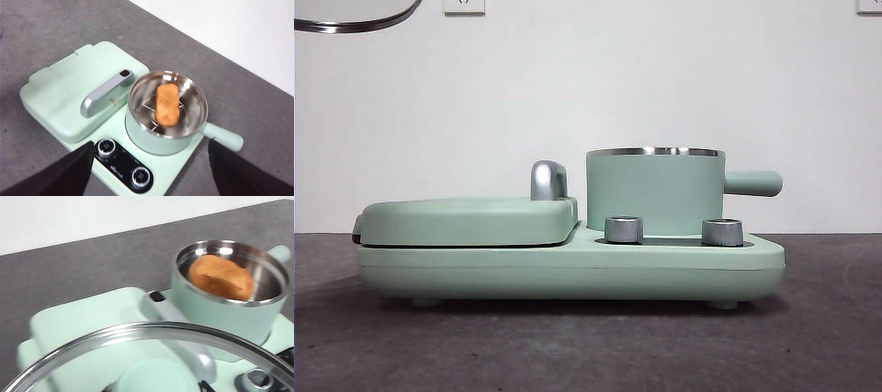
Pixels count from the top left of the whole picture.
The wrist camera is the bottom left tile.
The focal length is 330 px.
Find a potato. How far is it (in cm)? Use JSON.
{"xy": [221, 277], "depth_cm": 44.3}
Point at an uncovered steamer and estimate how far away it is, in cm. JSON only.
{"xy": [230, 304], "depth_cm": 39.1}
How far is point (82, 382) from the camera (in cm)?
35.0
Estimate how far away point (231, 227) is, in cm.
86.5
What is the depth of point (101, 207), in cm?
74.2
